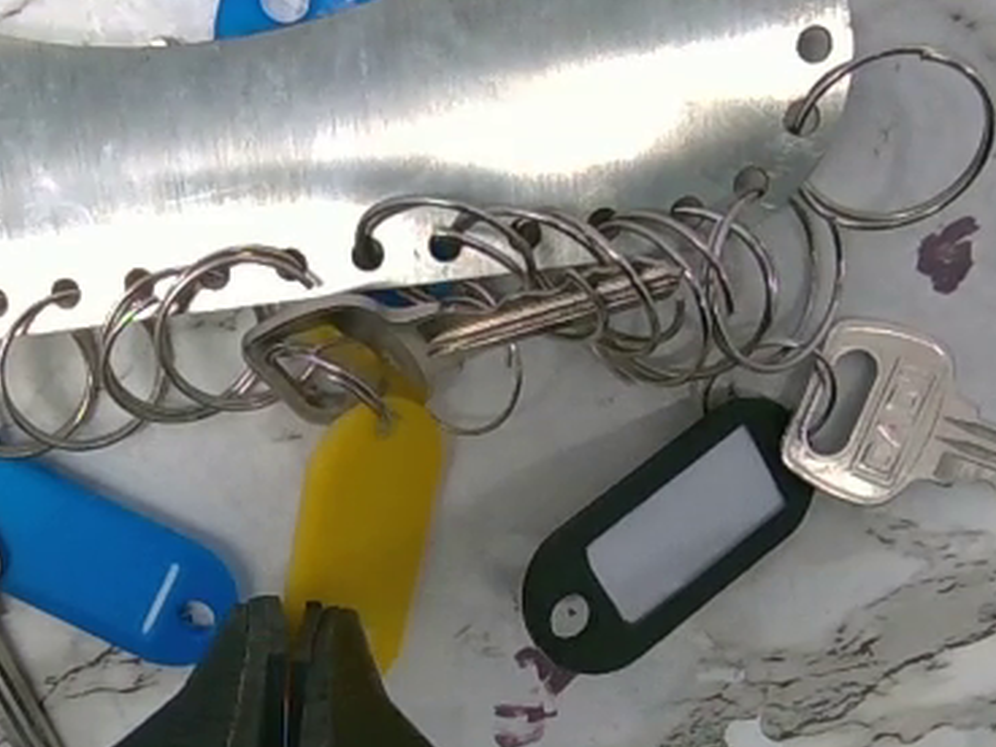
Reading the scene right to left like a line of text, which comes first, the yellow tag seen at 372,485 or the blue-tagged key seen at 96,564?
the yellow tag
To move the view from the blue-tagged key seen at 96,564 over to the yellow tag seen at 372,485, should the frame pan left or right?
right
